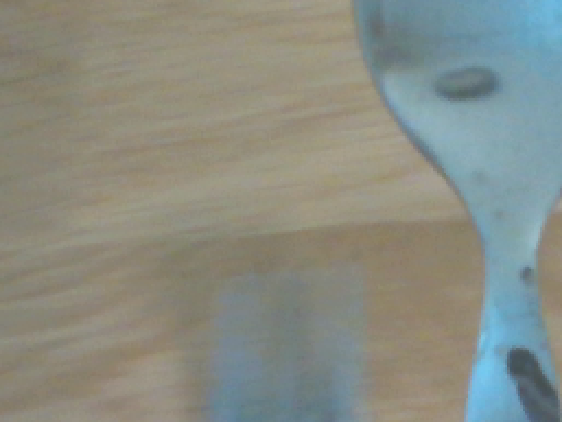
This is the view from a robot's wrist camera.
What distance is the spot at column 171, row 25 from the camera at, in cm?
27.2 cm

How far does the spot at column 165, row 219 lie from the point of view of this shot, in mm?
265 mm

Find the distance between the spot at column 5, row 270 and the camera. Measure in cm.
26.3 cm

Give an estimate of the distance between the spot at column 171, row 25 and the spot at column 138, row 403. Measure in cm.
7.7 cm

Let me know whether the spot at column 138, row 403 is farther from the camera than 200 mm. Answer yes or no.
Yes

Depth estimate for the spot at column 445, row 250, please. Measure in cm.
26.3 cm

